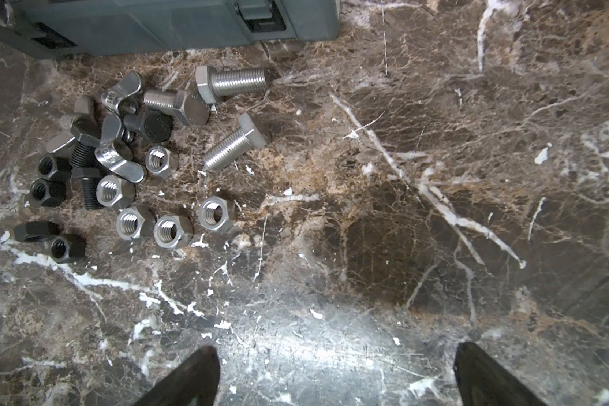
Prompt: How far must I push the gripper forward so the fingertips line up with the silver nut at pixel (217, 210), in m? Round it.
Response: 0.11 m

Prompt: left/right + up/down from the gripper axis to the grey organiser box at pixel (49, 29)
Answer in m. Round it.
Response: Left: 0.22 m, up: 0.12 m

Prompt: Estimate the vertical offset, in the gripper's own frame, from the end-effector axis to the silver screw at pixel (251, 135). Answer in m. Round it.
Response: Up: 0.06 m

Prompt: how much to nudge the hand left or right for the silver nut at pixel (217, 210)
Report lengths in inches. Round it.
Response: Left: 4 in

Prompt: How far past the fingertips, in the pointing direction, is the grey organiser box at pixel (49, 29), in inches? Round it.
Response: 7 in

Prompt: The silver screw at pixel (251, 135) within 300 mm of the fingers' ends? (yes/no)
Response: Yes

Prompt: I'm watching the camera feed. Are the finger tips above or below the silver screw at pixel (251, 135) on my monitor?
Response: Below

